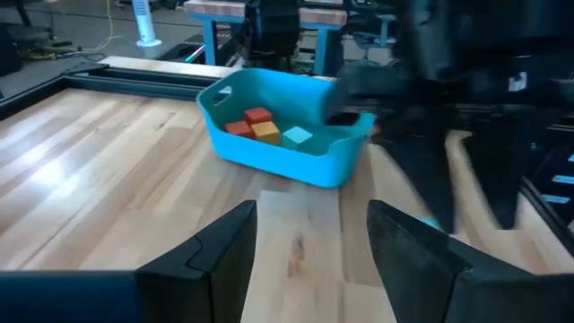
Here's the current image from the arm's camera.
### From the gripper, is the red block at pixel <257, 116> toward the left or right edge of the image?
left

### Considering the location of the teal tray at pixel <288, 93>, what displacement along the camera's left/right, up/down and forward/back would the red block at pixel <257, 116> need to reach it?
right 4.3 cm / up 3.6 cm / forward 1.9 cm

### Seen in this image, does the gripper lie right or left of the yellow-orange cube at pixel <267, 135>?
right

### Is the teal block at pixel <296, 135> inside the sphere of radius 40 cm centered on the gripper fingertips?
yes

